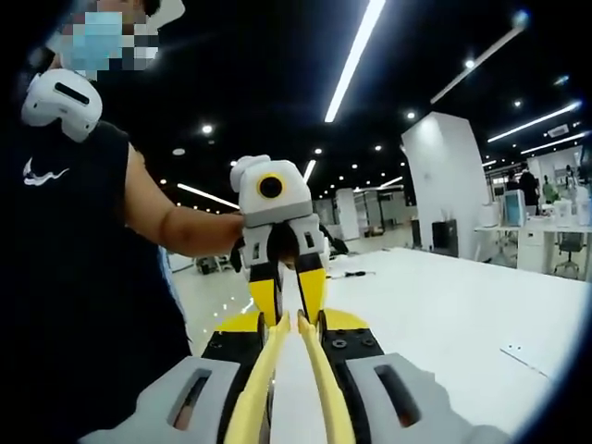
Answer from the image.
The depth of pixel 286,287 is 1.2 meters.
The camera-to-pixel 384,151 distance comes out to 3.9 meters.
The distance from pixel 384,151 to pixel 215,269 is 5.7 meters.
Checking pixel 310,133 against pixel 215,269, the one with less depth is pixel 310,133.
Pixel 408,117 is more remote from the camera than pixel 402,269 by 1.3 meters.
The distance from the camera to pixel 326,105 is 2.4 meters.
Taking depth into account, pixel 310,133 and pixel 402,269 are 2.9 meters apart.
